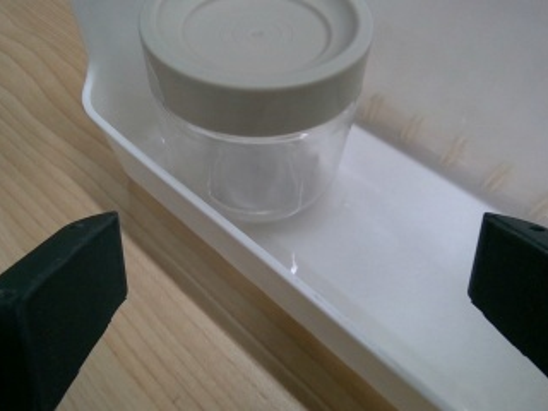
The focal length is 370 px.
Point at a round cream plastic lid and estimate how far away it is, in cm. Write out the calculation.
Location: (257, 62)
Edge pixels: (148, 68), (363, 68)
Apparent size = 363 - 148 = 215 px
Actual size ≈ 6.7 cm
Depth = focal length * actual size / apparent size = 370 * 6.7 / 215 = 11.5 cm
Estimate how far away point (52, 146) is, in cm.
20.6
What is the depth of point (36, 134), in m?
0.211
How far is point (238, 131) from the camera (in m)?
0.113
